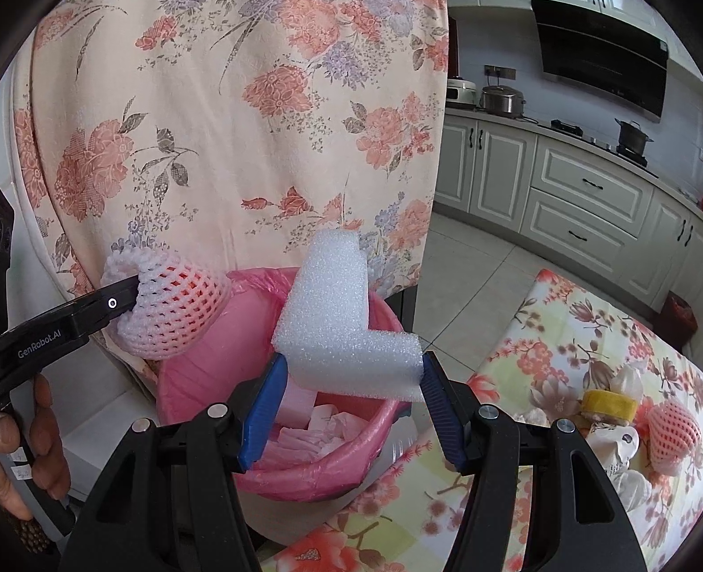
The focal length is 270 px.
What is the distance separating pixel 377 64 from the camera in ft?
1.08

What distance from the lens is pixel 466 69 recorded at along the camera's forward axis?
1.51m

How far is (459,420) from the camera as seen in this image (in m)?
0.07

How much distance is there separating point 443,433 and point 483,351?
3.465 feet

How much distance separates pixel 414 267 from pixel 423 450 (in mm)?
495

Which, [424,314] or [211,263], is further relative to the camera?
[424,314]

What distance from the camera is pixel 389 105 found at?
38.5 centimetres

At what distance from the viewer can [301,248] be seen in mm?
403

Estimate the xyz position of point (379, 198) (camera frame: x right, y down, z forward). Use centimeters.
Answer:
(5.1, -15.8, 48.0)

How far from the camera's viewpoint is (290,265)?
1.342ft

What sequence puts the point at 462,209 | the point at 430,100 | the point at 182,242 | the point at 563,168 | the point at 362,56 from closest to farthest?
1. the point at 182,242
2. the point at 362,56
3. the point at 430,100
4. the point at 563,168
5. the point at 462,209

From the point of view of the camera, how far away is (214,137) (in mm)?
252

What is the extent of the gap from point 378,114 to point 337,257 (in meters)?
0.36

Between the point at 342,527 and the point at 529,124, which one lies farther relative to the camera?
the point at 529,124

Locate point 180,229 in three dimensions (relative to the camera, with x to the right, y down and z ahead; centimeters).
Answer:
(-20.1, -6.7, 27.4)

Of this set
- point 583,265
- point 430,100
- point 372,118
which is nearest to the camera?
point 372,118

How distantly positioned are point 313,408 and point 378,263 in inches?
12.62

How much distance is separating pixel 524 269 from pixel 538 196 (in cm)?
43.7

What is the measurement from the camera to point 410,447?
222 millimetres

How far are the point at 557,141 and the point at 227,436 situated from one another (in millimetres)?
1669

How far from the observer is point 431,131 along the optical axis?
1.569 feet

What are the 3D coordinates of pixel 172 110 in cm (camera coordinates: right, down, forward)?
(-19.1, -18.8, 20.2)
